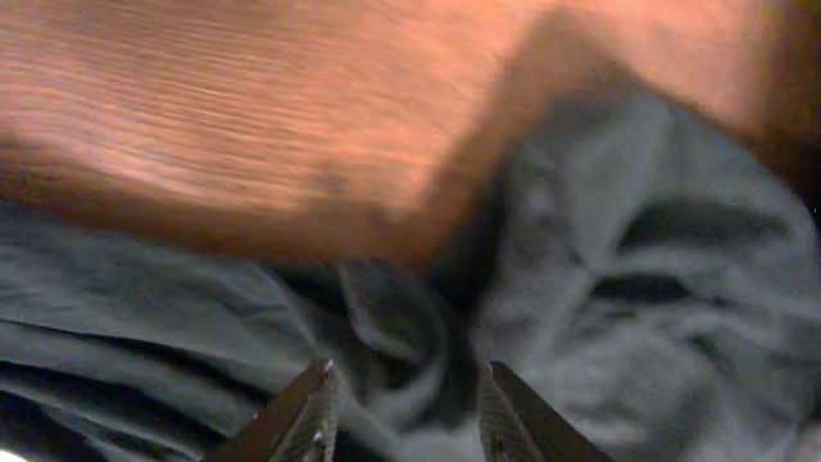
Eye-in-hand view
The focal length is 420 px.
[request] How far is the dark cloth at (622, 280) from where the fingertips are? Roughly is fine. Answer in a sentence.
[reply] Distance from the claw tips to the dark cloth is estimated at 14 cm.
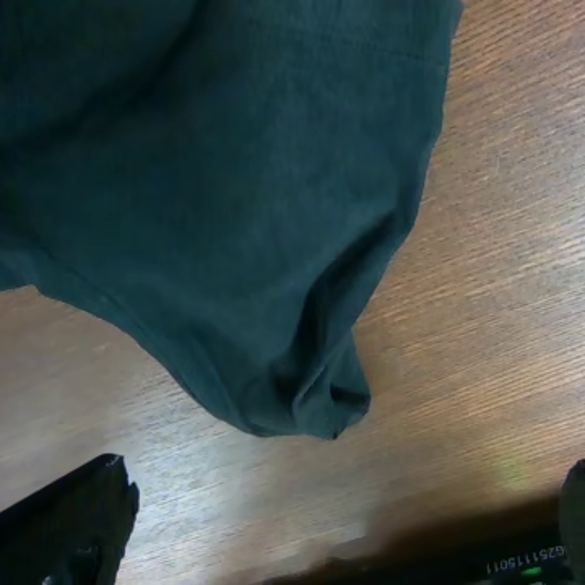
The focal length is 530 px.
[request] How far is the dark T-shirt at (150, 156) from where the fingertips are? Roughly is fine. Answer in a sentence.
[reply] Distance from the claw tips to the dark T-shirt at (150, 156) is estimated at 17 cm.
